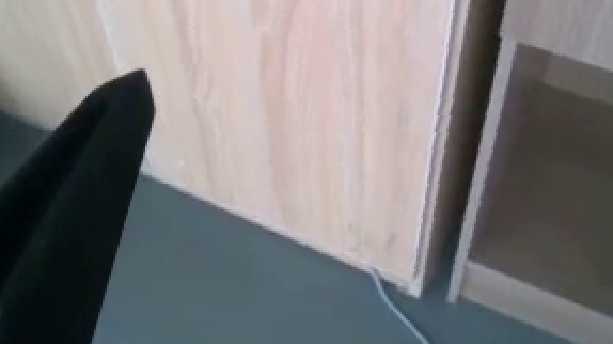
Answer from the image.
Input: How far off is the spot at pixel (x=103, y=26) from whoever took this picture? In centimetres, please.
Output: 83.6 cm
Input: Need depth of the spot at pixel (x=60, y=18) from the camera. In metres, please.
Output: 0.871 m
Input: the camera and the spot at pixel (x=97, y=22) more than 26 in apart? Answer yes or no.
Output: yes
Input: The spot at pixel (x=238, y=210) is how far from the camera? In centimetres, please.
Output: 101.5 cm
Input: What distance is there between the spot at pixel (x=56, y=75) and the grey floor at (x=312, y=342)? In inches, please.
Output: 20.2 in
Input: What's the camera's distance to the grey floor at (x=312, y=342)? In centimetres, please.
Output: 99.9 cm
